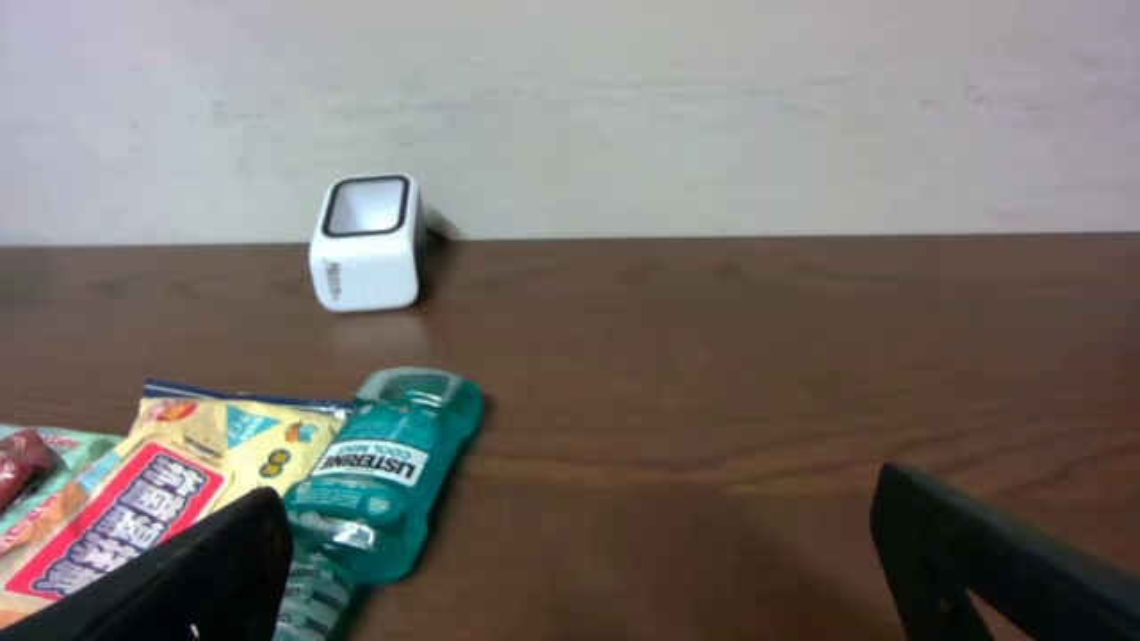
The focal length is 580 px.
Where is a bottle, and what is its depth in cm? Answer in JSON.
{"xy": [358, 508], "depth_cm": 26.2}
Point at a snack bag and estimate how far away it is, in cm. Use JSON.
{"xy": [207, 451], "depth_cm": 30.0}
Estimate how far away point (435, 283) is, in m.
0.55
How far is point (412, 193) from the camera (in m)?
0.52
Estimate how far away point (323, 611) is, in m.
0.24
